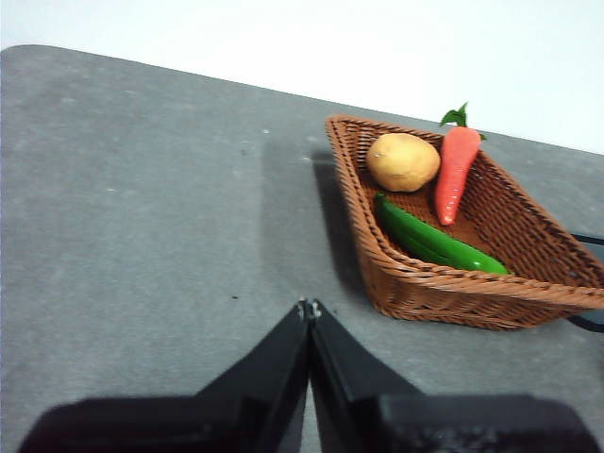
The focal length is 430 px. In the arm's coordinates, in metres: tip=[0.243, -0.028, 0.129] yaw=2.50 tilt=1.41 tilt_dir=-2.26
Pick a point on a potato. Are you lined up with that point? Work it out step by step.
Potato: pixel (403, 160)
Spot straight below the gripper: below the image
Offset right in the image ≈ 0.114 m
Offset up in the image ≈ 0.326 m
Image right, in the arm's axes = (cos(yaw), sin(yaw)) = (cos(2.50), sin(2.50)) = (-0.801, 0.598)
Image up, in the arm's axes = (-sin(yaw), cos(yaw)) = (-0.598, -0.801)
Move = offset right · image right + offset up · image up = 0.114 · (-0.801, 0.598) + 0.326 · (-0.598, -0.801) = (-0.286, -0.193) m
Goal = tip + move = (0.243, -0.028) + (-0.286, -0.193) = (-0.043, -0.221) m
Length of the move = √((-0.286)² + (-0.193)²) = 0.345 m
Lined up (within 0.02 m)? 0.345 ≥ 0.02, so no
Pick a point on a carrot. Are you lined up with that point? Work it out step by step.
Carrot: pixel (455, 170)
Spot straight below the gripper: below the image
Offset right in the image ≈ 0.176 m
Offset up in the image ≈ 0.340 m
Image right, in the arm's axes = (cos(yaw), sin(yaw)) = (cos(2.50), sin(2.50)) = (-0.801, 0.598)
Image up, in the arm's axes = (-sin(yaw), cos(yaw)) = (-0.598, -0.801)
Move = offset right · image right + offset up · image up = 0.176 · (-0.801, 0.598) + 0.340 · (-0.598, -0.801) = (-0.344, -0.167) m
Goal = tip + move = (0.243, -0.028) + (-0.344, -0.167) = (-0.101, -0.195) m
Length of the move = √((-0.344)² + (-0.167)²) = 0.382 m
Lined up (within 0.02 m)? 0.382 ≥ 0.02, so no
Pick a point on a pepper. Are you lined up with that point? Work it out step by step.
Pepper: pixel (439, 243)
Spot straight below the gripper: below the image
Offset right in the image ≈ 0.128 m
Offset up in the image ≈ 0.205 m
Image right, in the arm's axes = (cos(yaw), sin(yaw)) = (cos(2.50), sin(2.50)) = (-0.801, 0.598)
Image up, in the arm's axes = (-sin(yaw), cos(yaw)) = (-0.598, -0.801)
Move = offset right · image right + offset up · image up = 0.128 · (-0.801, 0.598) + 0.205 · (-0.598, -0.801) = (-0.225, -0.088) m
Goal = tip + move = (0.243, -0.028) + (-0.225, -0.088) = (0.018, -0.116) m
Length of the move = √((-0.225)² + (-0.088)²) = 0.242 m
Lined up (within 0.02 m)? 0.242 ≥ 0.02, so no
